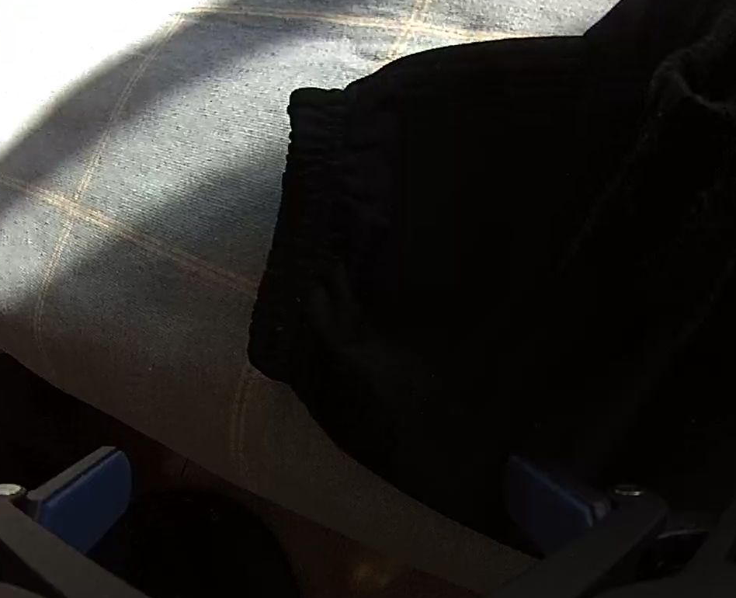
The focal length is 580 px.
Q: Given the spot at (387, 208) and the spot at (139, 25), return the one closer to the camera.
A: spot at (387, 208)
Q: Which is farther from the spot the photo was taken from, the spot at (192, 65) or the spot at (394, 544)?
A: spot at (192, 65)
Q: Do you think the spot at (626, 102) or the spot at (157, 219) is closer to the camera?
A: spot at (626, 102)
